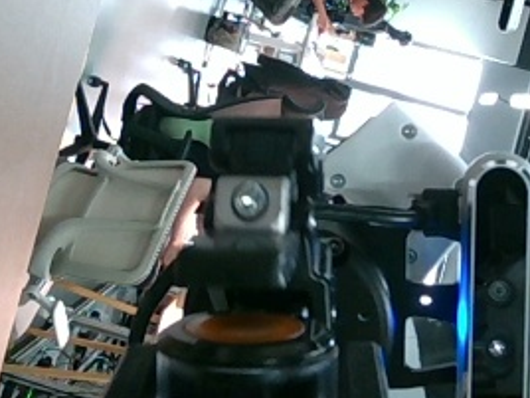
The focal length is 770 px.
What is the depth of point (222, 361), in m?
0.151
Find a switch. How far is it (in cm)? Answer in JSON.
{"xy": [252, 331], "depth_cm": 16.4}
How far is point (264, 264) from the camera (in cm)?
17.8
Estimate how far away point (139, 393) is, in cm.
14.1
